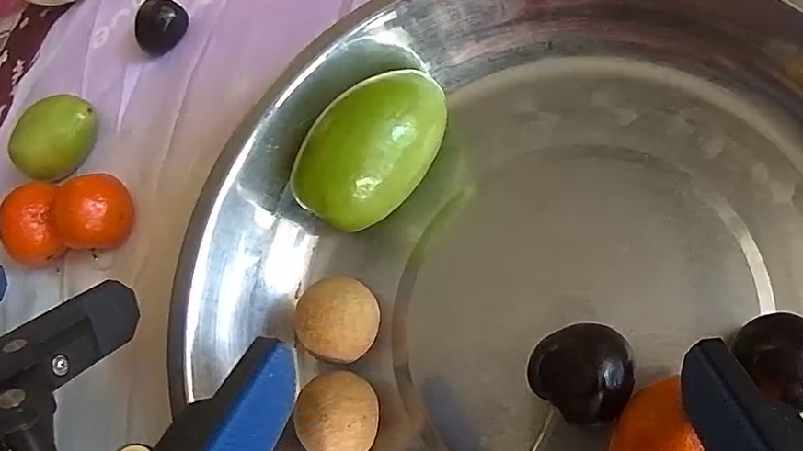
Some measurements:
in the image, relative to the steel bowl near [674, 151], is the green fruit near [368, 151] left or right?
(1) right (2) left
(2) left
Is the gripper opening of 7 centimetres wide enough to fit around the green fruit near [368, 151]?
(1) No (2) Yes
(2) Yes
